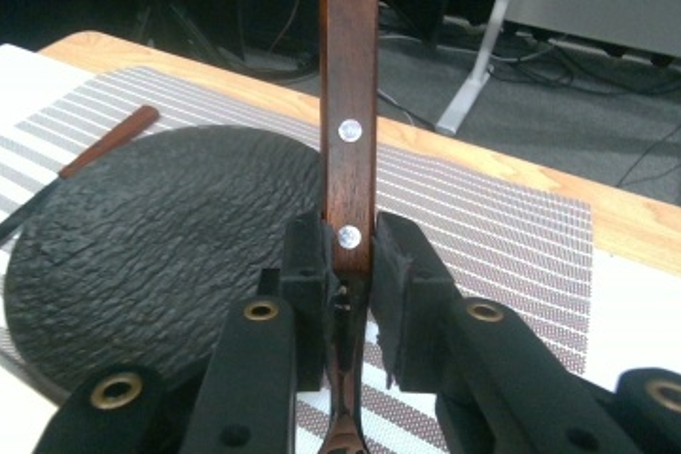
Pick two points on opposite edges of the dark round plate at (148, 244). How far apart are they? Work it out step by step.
Real size ≈ 20.0 cm
Opposite edges: (45, 379), (242, 130)
Apparent size = √((242 - 45)² + (379 - 130)²) = 318 px
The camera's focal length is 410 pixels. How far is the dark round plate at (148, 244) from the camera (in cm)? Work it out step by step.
Distance = focal length × real size / apparent size = 410 × 20.0 / 318 = 25.8 cm
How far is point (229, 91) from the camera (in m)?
0.421
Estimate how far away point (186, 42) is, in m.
1.411
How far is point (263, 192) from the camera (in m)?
0.281
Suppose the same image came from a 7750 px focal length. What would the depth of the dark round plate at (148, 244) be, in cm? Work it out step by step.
Distance = focal length × real size / apparent size = 7750 × 20.0 / 318 = 487.4 cm
